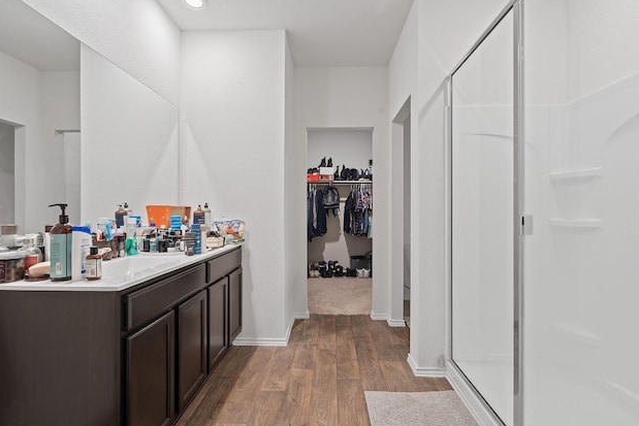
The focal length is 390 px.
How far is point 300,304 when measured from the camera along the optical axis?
4158 mm

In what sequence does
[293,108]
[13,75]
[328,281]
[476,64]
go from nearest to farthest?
[13,75], [476,64], [293,108], [328,281]

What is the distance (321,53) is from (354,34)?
486mm

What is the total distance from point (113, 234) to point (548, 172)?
2.20 metres

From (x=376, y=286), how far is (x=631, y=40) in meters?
3.33

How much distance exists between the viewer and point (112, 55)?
7.61ft

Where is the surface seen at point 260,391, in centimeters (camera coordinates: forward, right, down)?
(245, -37, 114)

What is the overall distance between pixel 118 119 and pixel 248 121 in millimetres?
1127

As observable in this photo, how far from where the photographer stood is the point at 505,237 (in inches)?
72.8

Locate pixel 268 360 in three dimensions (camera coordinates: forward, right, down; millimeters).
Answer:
(2981, -391, 1142)

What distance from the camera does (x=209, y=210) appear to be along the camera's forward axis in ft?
10.6

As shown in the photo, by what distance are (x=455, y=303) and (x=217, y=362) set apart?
163 centimetres

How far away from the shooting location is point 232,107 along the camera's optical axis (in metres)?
3.33

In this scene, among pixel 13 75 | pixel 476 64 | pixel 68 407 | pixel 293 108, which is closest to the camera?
pixel 68 407

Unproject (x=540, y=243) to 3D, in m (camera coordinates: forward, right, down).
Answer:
(1.52, 0.87, 0.12)

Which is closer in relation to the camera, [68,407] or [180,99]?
[68,407]

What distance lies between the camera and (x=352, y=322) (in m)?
4.02

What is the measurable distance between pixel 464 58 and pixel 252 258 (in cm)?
221

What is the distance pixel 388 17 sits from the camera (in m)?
3.14

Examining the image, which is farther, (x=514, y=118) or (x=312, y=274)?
(x=312, y=274)

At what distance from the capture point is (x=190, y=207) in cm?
327

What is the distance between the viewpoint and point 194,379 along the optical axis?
2.17 metres

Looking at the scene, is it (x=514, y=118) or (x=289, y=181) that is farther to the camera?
(x=289, y=181)
